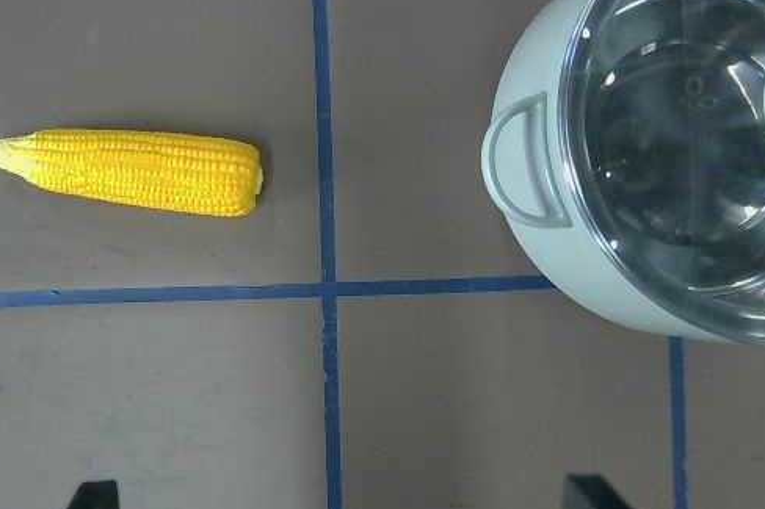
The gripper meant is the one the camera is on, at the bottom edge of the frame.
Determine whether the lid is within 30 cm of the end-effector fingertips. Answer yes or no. no
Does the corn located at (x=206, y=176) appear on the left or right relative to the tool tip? left
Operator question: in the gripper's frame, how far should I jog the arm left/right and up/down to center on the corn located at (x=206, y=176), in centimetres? left: 5.8 / up: 6.2
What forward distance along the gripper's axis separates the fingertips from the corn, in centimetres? 30.4
